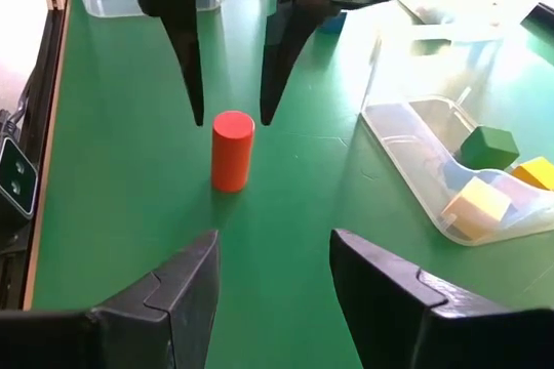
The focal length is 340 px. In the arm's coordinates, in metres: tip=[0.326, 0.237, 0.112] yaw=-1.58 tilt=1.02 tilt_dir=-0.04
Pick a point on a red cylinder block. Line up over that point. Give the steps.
Red cylinder block: pixel (232, 154)
Going straight down, the gripper lands at: (255, 336)
Offset right in the image ≈ -0.018 m
Offset up in the image ≈ 0.108 m
Image right, in the arm's axes = (cos(yaw), sin(yaw)) = (cos(-1.58), sin(-1.58)) = (-0.009, -1.000)
Image up, in the arm's axes = (-sin(yaw), cos(yaw)) = (1.000, -0.009)
Move = offset right · image right + offset up · image up = -0.018 · (-0.009, -1.000) + 0.108 · (1.000, -0.009) = (0.108, 0.017) m
Target = tip + move = (0.326, 0.237) + (0.108, 0.017) = (0.434, 0.254) m
Length of the move = √(0.108² + 0.017²) = 0.109 m
Lined up already (within 0.02 m)? 0.109 ≥ 0.02, so no
